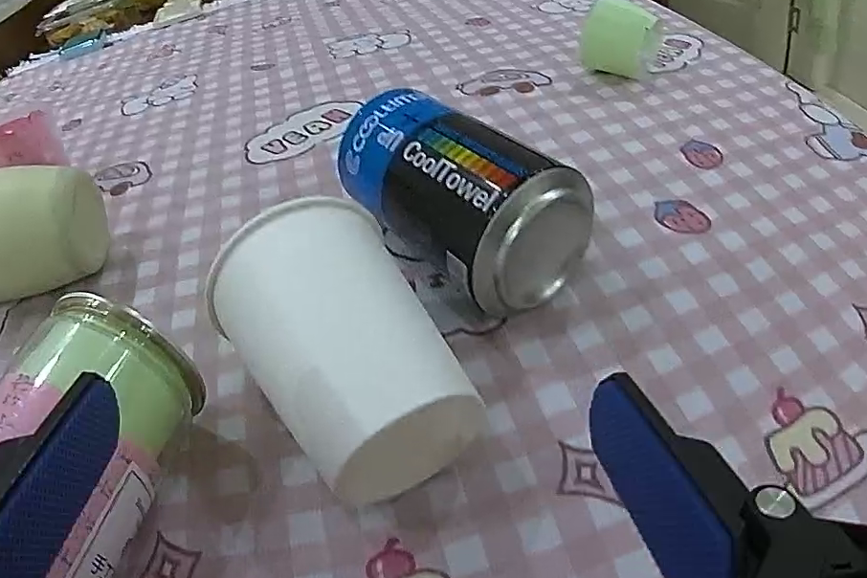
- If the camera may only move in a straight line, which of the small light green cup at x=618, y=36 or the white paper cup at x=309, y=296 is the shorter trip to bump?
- the white paper cup
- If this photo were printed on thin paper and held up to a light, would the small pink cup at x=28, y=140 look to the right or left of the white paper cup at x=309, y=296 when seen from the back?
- right
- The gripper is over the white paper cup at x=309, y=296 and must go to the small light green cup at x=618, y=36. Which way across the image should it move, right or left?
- right
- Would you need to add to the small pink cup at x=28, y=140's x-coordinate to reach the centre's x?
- yes
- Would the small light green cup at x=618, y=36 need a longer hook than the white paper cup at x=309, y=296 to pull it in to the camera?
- yes
